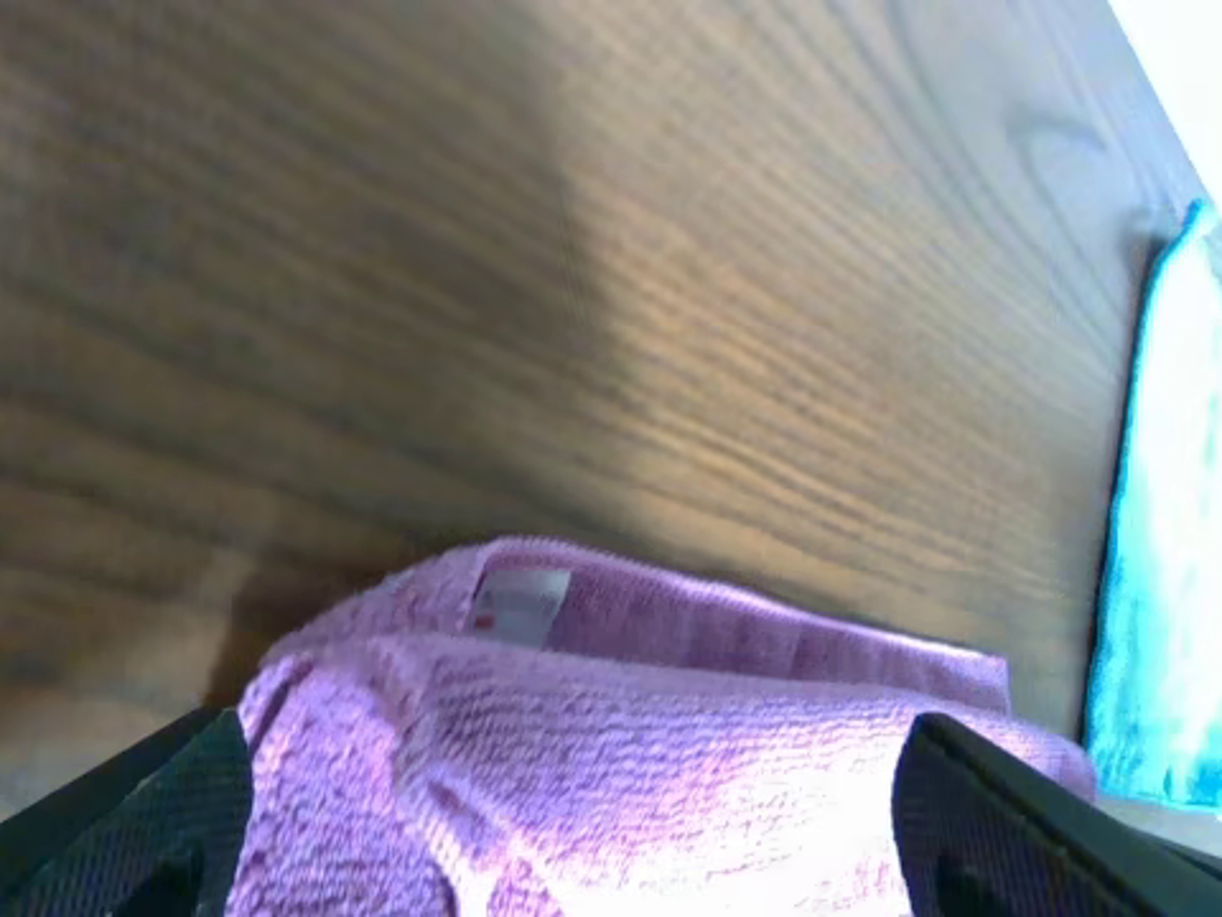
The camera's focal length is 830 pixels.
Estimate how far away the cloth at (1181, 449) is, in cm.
45.8
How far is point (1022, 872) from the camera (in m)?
0.07
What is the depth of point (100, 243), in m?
0.11
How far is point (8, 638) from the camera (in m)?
0.10
